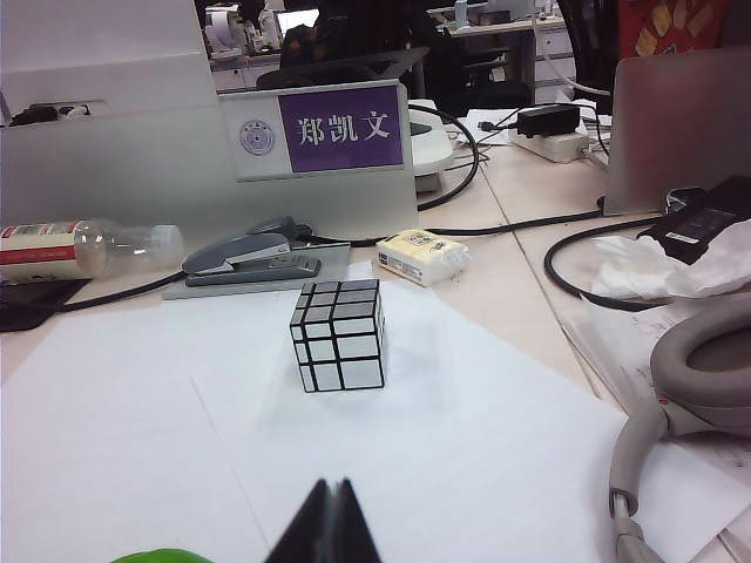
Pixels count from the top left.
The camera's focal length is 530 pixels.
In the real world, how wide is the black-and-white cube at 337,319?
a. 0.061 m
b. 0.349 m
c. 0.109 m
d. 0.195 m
a
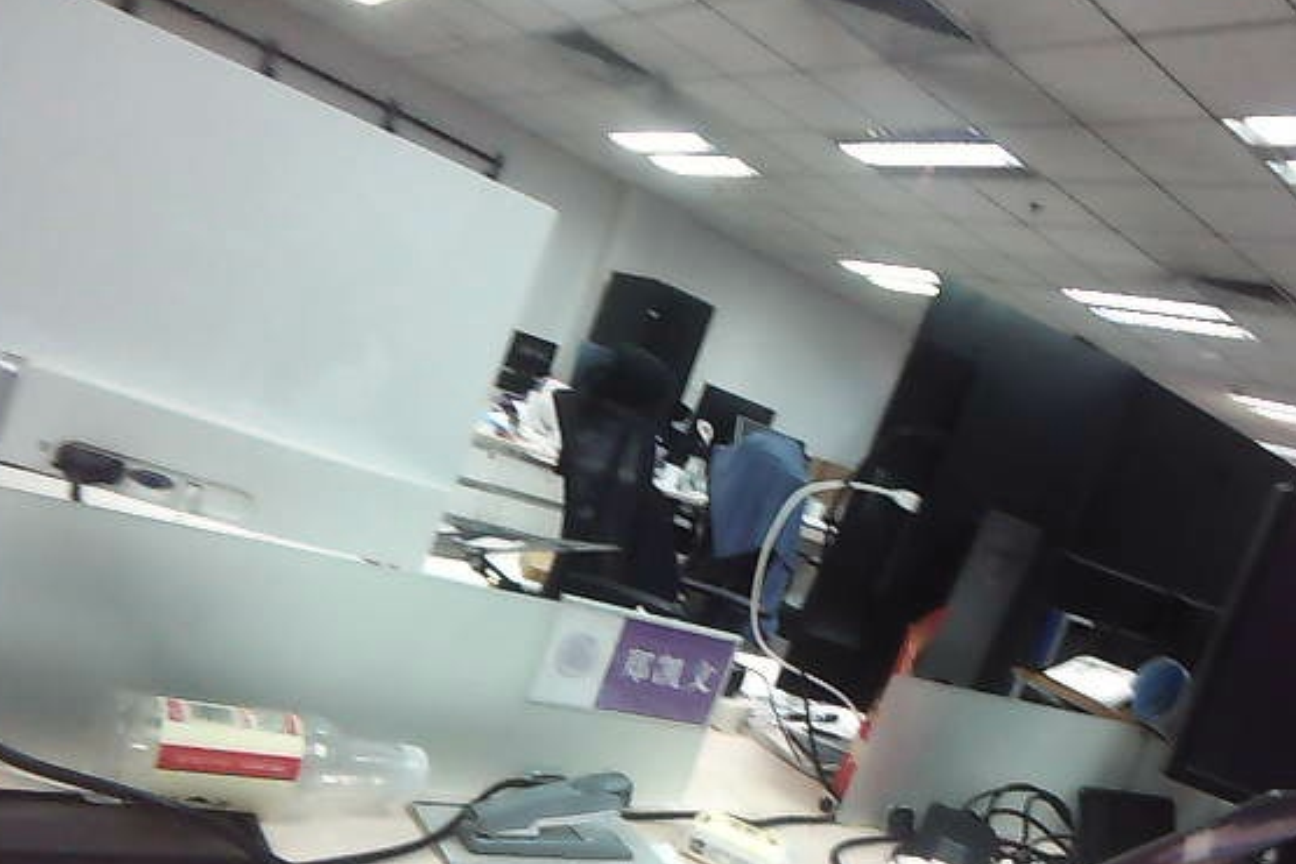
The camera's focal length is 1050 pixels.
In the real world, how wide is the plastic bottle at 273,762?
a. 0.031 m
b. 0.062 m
b
